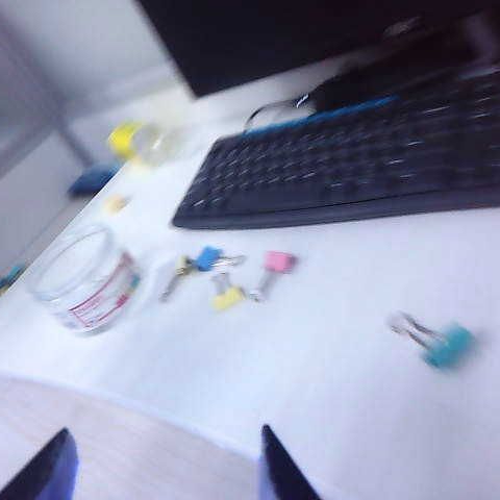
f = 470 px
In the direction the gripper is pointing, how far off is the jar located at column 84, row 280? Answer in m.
roughly 0.293 metres

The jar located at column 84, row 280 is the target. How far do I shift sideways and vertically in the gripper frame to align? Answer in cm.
left by 11.7 centimetres, down by 17.3 centimetres

